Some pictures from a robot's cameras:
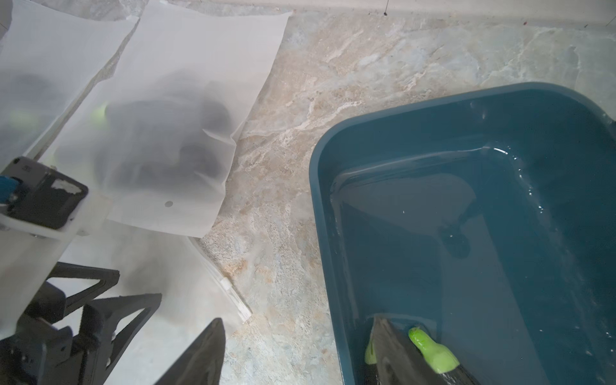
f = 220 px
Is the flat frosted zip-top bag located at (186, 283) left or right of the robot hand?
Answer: That's left.
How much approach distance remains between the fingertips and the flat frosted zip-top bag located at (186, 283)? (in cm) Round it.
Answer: Approximately 11 cm.
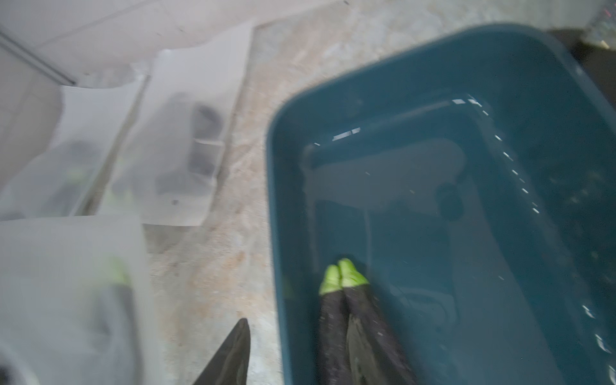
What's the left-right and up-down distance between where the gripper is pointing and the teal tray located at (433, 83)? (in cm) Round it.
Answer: Shift 14 cm to the right and 9 cm up.
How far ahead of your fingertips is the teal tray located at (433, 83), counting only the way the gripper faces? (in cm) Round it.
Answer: 19 cm.
